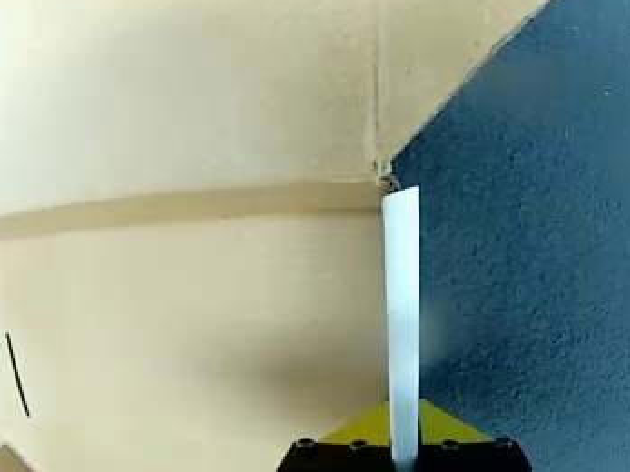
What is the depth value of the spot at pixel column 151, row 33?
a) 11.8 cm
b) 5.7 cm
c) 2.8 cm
a
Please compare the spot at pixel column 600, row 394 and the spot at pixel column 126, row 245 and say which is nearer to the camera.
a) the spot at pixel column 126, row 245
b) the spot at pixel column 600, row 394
b
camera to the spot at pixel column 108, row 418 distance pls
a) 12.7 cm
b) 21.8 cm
a
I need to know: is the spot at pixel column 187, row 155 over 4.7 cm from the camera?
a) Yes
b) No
a
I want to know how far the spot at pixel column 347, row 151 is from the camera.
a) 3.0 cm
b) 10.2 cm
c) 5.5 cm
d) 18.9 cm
b
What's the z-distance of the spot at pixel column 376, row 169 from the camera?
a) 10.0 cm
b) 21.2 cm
a
